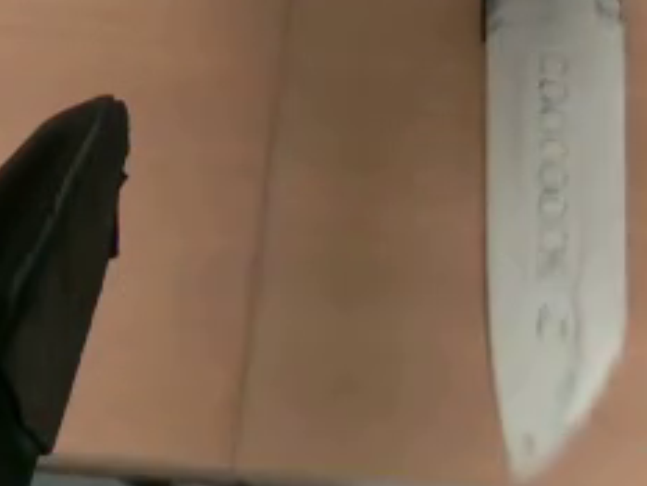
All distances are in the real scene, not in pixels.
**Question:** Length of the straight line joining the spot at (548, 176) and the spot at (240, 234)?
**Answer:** 10.0 cm.

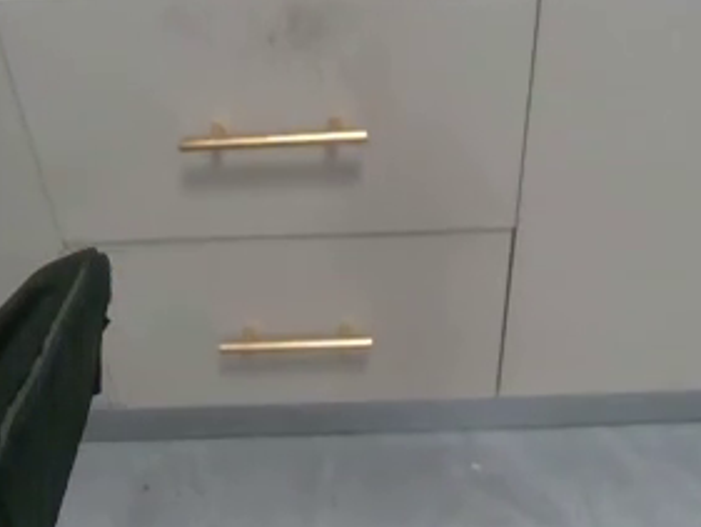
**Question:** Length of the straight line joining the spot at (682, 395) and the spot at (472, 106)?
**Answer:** 47.0 cm.

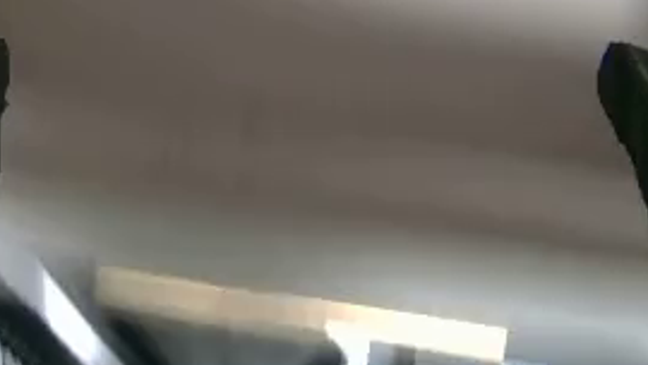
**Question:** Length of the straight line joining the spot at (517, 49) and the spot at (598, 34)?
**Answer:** 3.8 cm.

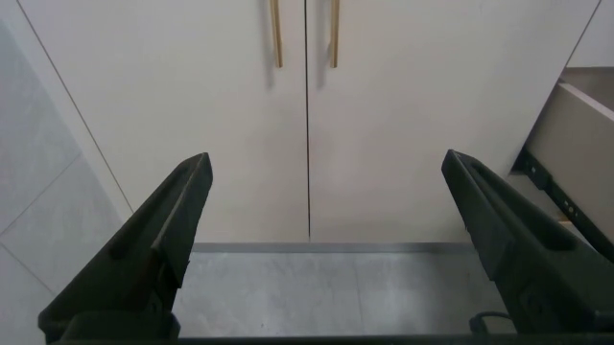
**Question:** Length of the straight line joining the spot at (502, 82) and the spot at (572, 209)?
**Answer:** 23.6 cm.

